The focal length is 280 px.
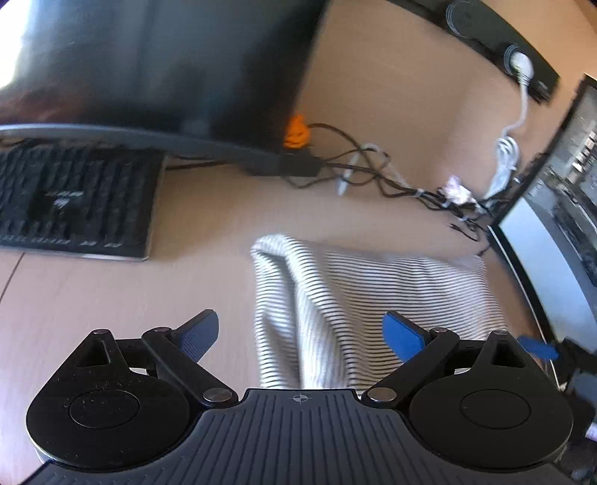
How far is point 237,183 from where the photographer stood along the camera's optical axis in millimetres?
354

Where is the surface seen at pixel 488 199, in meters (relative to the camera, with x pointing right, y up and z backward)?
(0.389, 0.094, -0.470)

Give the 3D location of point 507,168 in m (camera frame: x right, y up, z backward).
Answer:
(0.409, 0.151, -0.417)

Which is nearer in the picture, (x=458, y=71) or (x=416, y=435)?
(x=416, y=435)

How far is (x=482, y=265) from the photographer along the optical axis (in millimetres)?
323

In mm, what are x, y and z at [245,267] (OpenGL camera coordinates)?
(-52, -21, -273)

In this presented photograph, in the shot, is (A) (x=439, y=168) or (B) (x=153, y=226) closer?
(B) (x=153, y=226)

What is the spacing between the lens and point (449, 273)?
0.29 meters

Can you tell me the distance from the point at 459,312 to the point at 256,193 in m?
0.29

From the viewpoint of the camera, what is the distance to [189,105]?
201 millimetres

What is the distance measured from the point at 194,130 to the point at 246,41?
8.9cm

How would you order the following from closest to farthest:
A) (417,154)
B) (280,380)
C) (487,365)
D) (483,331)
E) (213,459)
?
(213,459) → (487,365) → (280,380) → (483,331) → (417,154)

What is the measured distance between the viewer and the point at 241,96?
0.20 m

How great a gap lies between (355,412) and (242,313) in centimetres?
19.7

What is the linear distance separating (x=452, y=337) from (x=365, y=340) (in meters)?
0.14

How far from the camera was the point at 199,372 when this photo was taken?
0.07m

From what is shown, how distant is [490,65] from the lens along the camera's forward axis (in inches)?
11.92

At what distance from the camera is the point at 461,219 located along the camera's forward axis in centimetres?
47.1

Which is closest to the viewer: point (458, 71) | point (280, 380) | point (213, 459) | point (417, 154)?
point (213, 459)

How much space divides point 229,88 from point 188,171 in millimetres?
176

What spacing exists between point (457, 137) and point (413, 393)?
0.49 metres

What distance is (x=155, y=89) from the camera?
186 mm
